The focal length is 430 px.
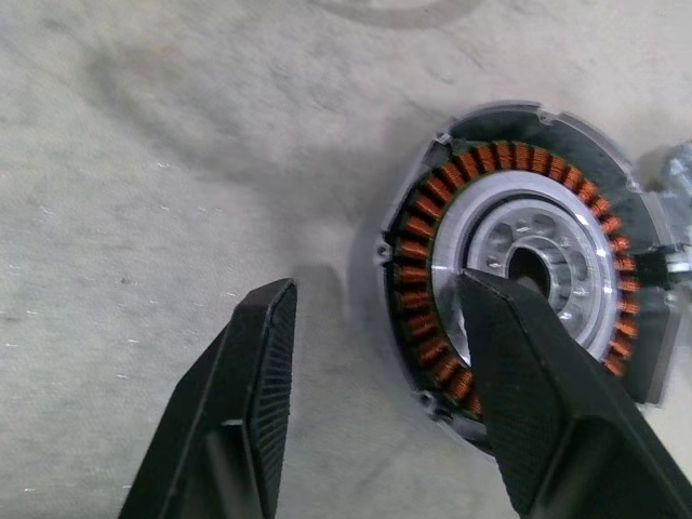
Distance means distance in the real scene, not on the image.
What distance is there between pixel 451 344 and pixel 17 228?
0.11 meters

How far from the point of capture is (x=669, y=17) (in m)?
0.20

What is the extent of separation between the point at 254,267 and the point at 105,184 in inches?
1.75

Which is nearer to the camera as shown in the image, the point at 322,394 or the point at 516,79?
the point at 322,394

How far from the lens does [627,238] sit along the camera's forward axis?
5.47 inches

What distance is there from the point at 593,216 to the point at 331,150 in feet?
0.27

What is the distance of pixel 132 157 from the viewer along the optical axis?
0.11m

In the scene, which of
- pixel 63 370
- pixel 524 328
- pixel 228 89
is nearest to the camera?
pixel 524 328

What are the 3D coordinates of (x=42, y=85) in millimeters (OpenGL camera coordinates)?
(-79, 46, -111)

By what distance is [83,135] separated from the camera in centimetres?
11.2

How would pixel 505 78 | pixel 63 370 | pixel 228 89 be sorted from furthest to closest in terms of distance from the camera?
pixel 505 78 → pixel 228 89 → pixel 63 370

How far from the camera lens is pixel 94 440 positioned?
99 mm

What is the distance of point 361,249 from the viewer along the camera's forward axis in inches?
4.94

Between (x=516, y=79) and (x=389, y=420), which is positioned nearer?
(x=389, y=420)

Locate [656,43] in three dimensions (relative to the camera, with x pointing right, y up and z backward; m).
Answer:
(0.146, 0.100, -0.196)

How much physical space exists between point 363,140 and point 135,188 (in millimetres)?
69

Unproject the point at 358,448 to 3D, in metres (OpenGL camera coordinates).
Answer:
(0.005, -0.052, -0.117)

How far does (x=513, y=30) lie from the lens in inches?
6.50

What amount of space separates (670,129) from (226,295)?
198mm

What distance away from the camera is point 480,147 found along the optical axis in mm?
130

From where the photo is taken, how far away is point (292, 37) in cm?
13.5

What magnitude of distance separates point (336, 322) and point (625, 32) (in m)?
0.19

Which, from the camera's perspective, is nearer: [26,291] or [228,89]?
[26,291]
